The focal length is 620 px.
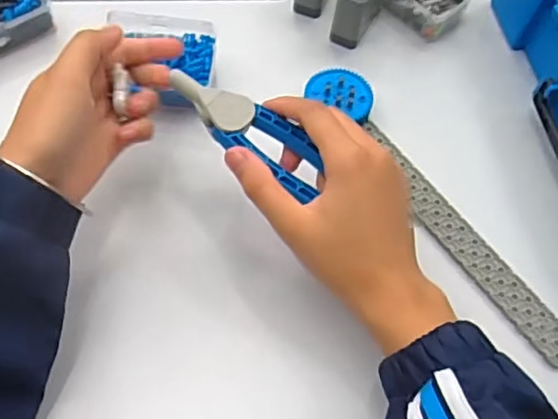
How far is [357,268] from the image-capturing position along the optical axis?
34.5cm

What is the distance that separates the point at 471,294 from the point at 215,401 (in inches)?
7.23

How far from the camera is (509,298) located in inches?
16.29

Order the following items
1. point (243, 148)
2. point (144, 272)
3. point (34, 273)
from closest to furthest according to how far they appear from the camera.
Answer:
point (34, 273) → point (243, 148) → point (144, 272)

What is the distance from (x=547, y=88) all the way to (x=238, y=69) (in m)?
0.232

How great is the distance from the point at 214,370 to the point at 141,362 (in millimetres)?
46

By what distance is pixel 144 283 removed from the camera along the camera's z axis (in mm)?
405

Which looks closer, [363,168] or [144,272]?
[363,168]

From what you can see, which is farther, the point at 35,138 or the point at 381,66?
the point at 381,66

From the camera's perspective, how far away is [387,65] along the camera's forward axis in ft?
1.668

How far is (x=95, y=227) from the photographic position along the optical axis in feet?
1.379

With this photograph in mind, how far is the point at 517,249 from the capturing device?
453mm

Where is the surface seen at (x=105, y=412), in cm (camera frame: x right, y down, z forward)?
(-10.3, 12.1, 36.1)

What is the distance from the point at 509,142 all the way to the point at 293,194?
0.200 metres

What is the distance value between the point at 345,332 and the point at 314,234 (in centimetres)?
7.5

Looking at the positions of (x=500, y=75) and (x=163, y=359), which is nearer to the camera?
(x=163, y=359)

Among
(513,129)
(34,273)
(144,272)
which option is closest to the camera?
(34,273)

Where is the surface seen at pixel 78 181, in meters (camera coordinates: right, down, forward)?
(-0.122, -0.017, 0.372)

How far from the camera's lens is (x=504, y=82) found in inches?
19.67

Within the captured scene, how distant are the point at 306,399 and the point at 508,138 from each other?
25.0 centimetres

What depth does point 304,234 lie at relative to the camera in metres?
0.352

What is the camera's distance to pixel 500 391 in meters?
0.302

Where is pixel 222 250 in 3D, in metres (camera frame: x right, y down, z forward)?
(-0.039, 0.028, 0.422)
